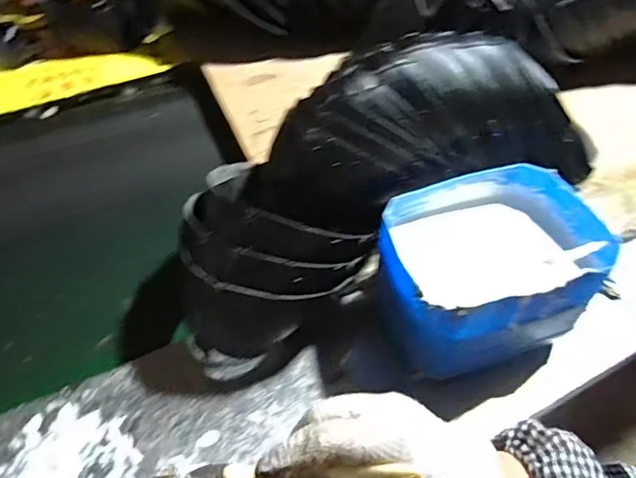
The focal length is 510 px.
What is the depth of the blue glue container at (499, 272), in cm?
49.3
